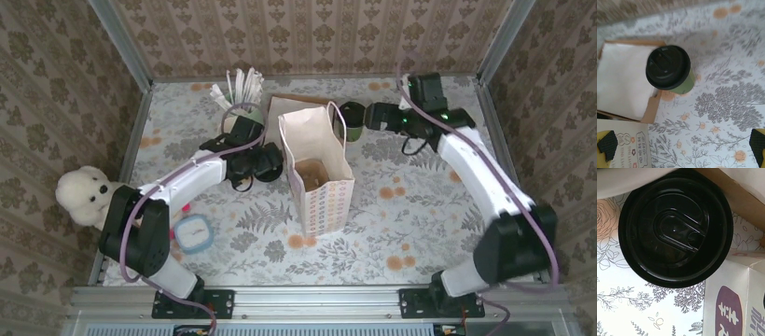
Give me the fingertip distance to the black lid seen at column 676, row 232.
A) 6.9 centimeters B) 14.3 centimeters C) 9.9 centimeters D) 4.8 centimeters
A
